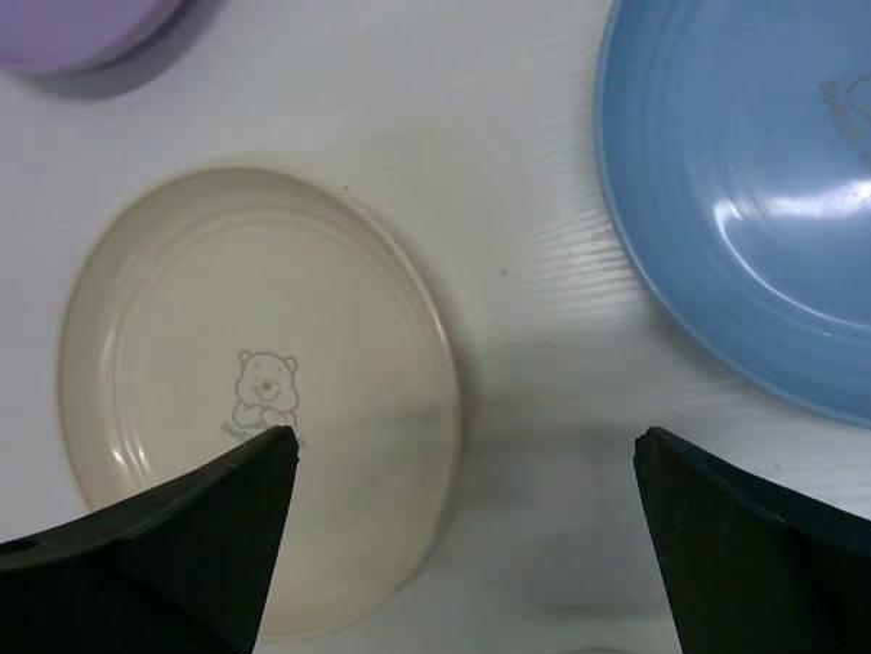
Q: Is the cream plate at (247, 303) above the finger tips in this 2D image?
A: Yes.
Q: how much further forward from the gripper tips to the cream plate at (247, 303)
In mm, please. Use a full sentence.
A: The approach-axis offset between the TCP and the cream plate at (247, 303) is 101 mm.
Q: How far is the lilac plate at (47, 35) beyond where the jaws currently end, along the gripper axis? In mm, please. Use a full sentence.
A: The fingertips would come level with the lilac plate at (47, 35) after a forward move of 210 mm.
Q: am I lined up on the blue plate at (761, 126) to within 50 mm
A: no
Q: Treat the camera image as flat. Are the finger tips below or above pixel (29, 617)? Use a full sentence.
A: The finger tips appear above pixel (29, 617) in the camera image.
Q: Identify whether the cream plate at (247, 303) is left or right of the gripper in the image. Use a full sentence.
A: For alignment with the cream plate at (247, 303), the direction of travel is left.
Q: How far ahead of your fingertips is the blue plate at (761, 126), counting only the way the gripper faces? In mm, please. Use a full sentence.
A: The gripper's remaining advance to be level with the blue plate at (761, 126) is 95 mm.
